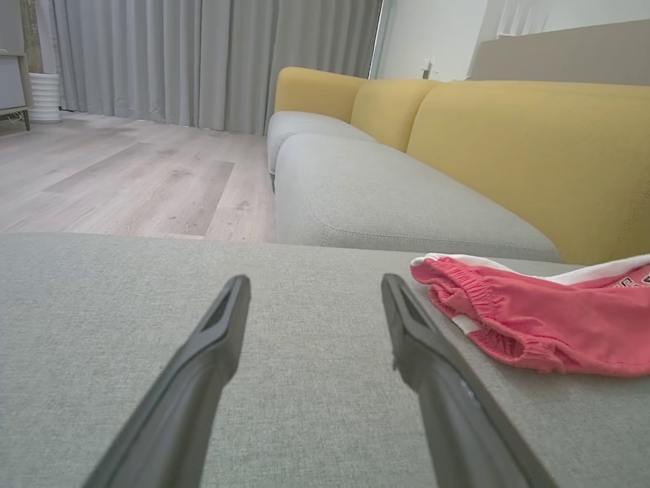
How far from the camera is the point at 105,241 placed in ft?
1.155

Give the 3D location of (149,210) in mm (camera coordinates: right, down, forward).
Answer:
(-707, -135, 1314)

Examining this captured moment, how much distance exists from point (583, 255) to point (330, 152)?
2.398ft

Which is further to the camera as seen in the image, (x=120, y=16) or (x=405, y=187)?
(x=120, y=16)

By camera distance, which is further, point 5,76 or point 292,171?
point 5,76

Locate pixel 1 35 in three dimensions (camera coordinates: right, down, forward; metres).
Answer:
(-2.258, -1.463, 2.153)

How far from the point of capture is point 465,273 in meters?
0.285

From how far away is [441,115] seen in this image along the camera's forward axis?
1352 millimetres

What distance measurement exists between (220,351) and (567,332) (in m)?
0.285

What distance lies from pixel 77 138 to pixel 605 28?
110.36 inches

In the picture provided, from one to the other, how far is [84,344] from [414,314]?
0.222 meters

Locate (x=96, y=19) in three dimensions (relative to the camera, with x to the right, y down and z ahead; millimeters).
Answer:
(-2015, -1988, 2832)

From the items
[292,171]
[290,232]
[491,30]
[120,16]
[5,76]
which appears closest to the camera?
[290,232]

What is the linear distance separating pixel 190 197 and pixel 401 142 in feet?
3.478

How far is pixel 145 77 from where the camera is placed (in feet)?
10.134

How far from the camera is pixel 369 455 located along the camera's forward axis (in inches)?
6.70

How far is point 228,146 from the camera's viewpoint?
8.898ft

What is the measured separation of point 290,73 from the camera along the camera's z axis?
259.6 cm

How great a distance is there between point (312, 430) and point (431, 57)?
8.030 ft

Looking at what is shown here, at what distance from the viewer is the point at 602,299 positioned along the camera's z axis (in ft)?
0.904

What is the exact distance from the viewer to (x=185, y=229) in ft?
3.996

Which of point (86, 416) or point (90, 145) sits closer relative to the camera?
point (86, 416)

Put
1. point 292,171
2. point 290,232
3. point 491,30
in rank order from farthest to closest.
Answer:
point 491,30, point 292,171, point 290,232
